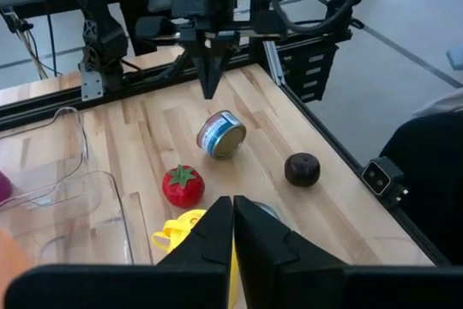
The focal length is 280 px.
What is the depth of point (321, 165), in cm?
49.3
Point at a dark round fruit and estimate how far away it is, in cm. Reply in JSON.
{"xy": [303, 171], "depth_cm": 43.4}
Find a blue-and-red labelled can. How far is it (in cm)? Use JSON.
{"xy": [223, 132], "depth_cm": 46.1}
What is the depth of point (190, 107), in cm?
62.6
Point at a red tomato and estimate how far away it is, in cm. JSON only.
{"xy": [183, 180], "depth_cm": 42.2}
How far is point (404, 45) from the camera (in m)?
2.148
